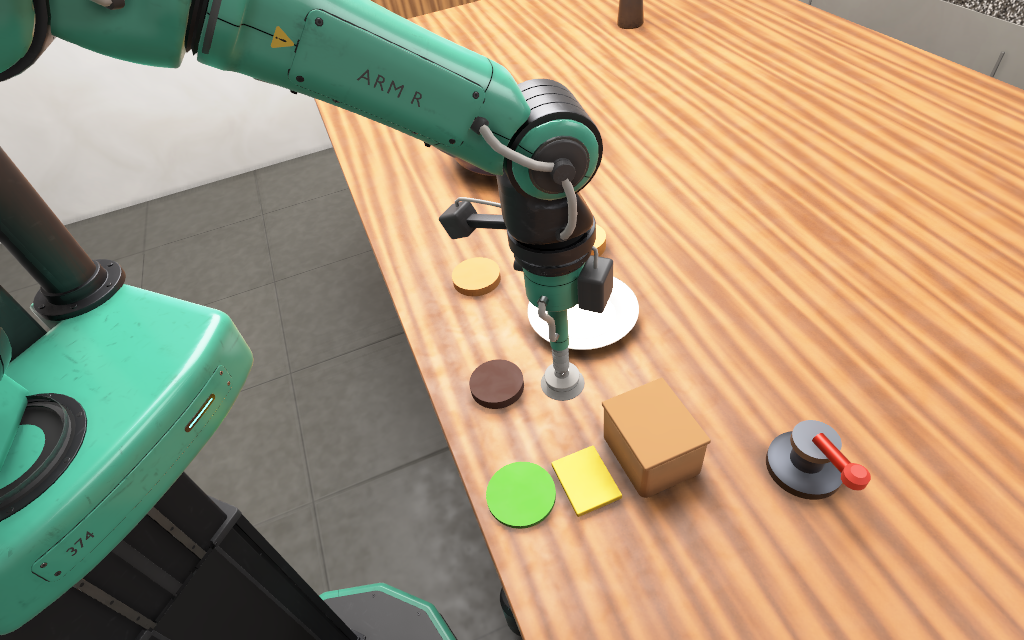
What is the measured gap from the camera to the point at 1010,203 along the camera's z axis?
1.175 metres

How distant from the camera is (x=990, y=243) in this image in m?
1.105

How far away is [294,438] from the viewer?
2110mm

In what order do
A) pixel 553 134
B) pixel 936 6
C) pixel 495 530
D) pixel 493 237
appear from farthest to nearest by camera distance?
1. pixel 936 6
2. pixel 493 237
3. pixel 495 530
4. pixel 553 134

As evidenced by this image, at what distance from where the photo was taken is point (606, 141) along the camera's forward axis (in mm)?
1501

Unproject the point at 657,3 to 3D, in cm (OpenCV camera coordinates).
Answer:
(51.7, -112.5, 210.8)

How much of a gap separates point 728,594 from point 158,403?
67.1 centimetres

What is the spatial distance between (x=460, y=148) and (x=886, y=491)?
30.18 inches

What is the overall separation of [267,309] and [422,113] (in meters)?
2.476

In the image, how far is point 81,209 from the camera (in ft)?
10.674

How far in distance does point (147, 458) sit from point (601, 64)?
1688 millimetres

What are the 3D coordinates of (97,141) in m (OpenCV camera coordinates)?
(-2.146, -0.924, 3.071)

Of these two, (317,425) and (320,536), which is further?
(317,425)

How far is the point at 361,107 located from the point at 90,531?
41.3 centimetres

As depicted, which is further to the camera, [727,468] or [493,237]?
[493,237]

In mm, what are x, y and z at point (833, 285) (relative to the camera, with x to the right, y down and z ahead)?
(582, -62, 1074)

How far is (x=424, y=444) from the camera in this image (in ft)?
6.673

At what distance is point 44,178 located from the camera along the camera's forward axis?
3089 mm

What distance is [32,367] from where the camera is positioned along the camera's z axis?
1.857ft

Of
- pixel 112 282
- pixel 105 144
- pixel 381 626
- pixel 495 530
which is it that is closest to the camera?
pixel 112 282

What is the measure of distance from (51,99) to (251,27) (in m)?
3.457

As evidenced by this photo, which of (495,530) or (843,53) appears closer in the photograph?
(495,530)

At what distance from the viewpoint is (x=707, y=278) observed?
1121 mm
